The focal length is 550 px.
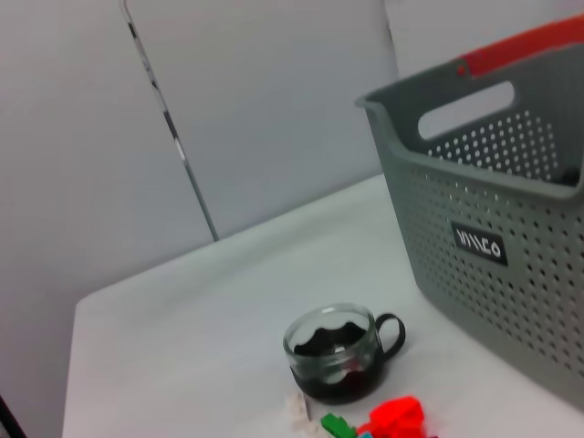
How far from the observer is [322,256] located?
0.700m

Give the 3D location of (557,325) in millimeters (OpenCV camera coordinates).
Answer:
(154, 61, 330)

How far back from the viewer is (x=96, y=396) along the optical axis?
566mm

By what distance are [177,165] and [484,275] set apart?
1.926ft

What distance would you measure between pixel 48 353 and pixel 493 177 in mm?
810

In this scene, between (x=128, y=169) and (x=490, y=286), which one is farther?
(x=128, y=169)

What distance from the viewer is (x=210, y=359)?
56.0 centimetres

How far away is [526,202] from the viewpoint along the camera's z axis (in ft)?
1.017

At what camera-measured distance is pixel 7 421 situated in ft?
3.070

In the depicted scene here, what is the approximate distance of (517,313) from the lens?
363mm

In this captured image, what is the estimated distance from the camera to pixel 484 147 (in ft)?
1.830

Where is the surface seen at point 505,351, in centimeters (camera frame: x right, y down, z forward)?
(15.0, 9.5, 40.5)

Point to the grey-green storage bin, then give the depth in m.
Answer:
(511, 182), 0.306 m

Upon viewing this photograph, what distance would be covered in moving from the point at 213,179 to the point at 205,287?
22.0 cm

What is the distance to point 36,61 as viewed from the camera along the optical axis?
767 millimetres

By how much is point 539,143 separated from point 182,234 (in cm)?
55.5

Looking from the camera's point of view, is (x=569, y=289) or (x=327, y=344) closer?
(x=569, y=289)

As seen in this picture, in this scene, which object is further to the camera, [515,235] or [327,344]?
[327,344]
